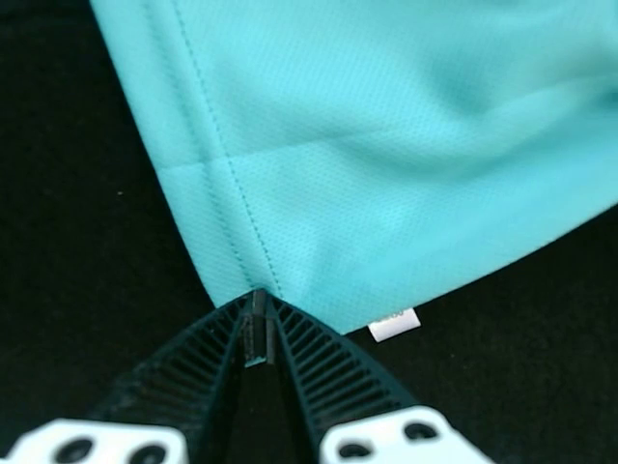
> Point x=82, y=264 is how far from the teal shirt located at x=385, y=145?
About 10.7 centimetres.
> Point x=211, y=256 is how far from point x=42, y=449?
About 7.3 centimetres.
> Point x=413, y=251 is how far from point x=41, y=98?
About 13.1 centimetres.
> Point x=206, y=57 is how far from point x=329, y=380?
About 9.7 centimetres.
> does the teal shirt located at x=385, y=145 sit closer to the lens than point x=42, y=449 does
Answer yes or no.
no
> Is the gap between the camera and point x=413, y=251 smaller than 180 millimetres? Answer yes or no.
yes
